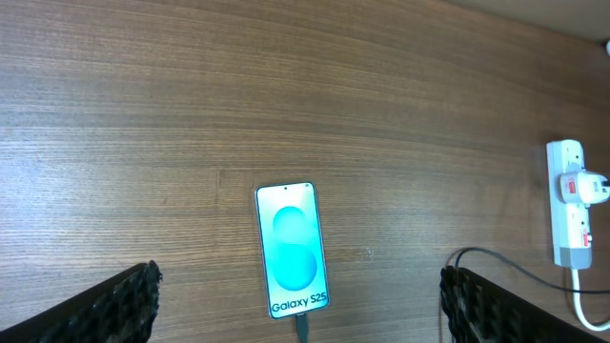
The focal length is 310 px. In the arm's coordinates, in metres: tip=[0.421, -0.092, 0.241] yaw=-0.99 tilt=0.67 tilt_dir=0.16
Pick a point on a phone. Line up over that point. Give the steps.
Phone: pixel (287, 201)
Going straight down, the gripper lands at: (230, 235)
Error right in the image ≈ 0.061 m
Error up in the image ≈ 0.038 m
Image right, in the arm's axes = (cos(yaw), sin(yaw)) = (cos(-0.99), sin(-0.99)) = (0.549, -0.836)
Image up, in the arm's axes = (-sin(yaw), cos(yaw)) = (0.836, 0.549)
Move = error right · image right + error up · image up = 0.061 · (0.549, -0.836) + 0.038 · (0.836, 0.549) = (0.065, -0.030) m
New position = tip + move = (0.421, -0.092) + (0.065, -0.030) = (0.486, -0.122) m
Length of the move = √(0.065² + (-0.030)²) = 0.072 m
Lined up already (within 0.02 m)? 0.072 ≥ 0.02, so no
